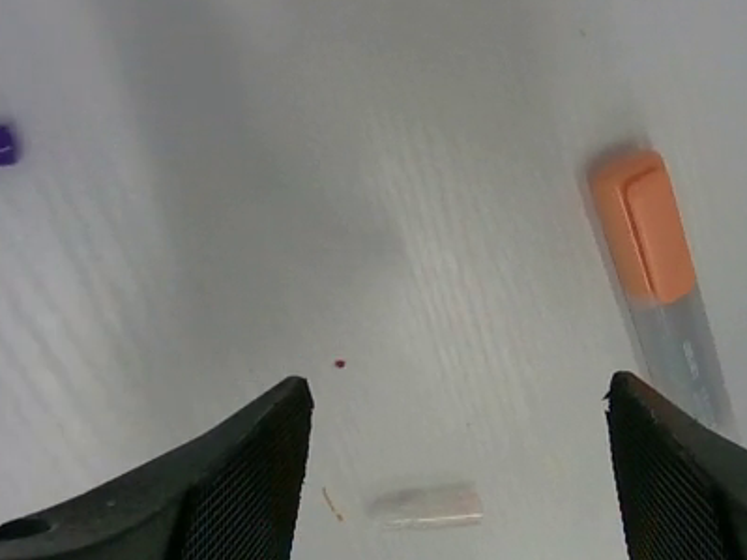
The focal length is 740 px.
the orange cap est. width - 23 mm.
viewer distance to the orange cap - 213 mm.
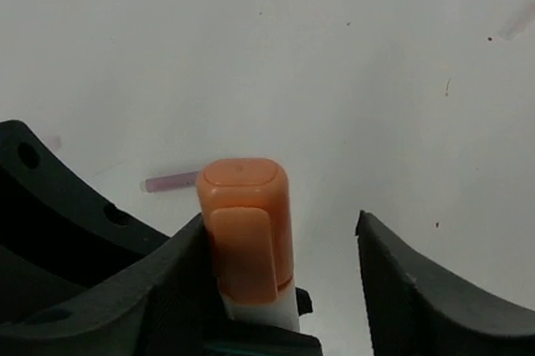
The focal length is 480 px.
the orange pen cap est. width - 22 mm.
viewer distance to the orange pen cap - 119 mm.
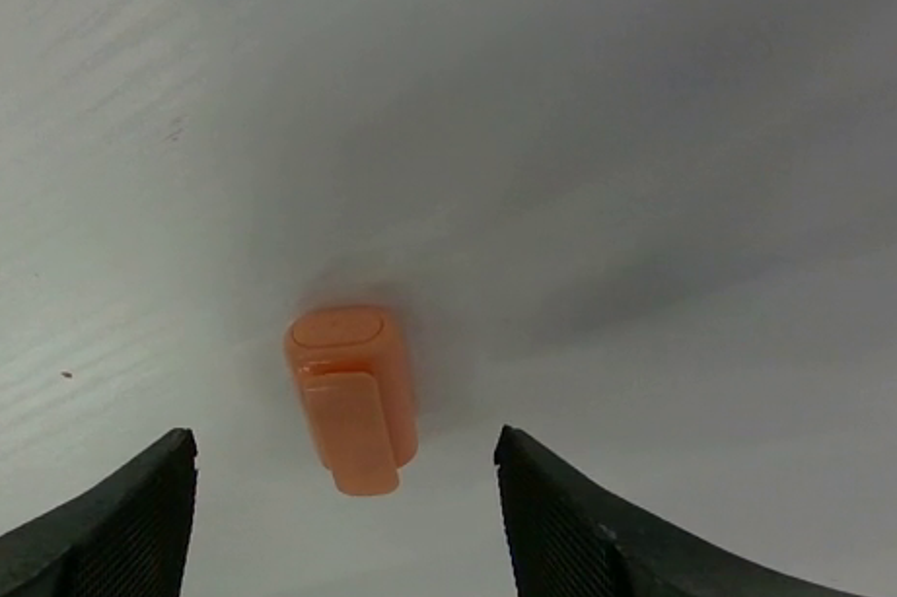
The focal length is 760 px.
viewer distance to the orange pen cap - 151 mm.
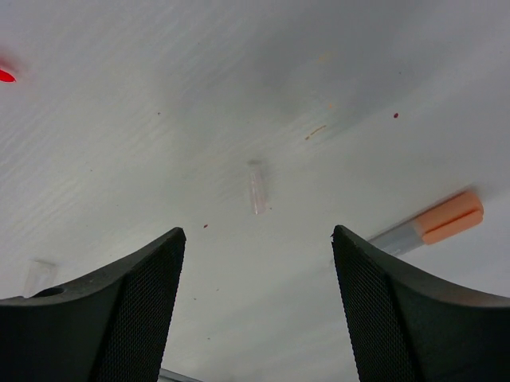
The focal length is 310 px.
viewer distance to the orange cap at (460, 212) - 213 mm.
